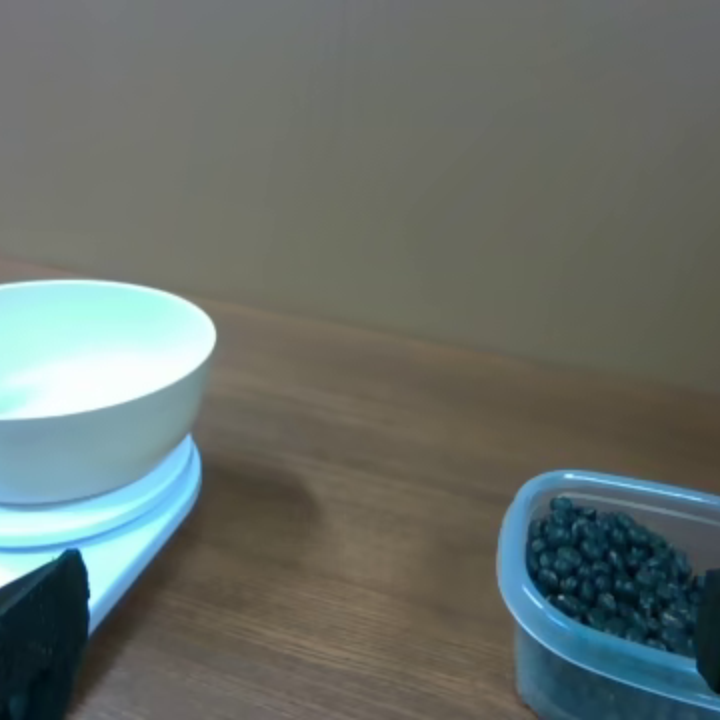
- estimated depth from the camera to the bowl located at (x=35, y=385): 15.6 inches.
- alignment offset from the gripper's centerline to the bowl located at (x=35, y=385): Left: 9.0 inches / down: 4.2 inches.
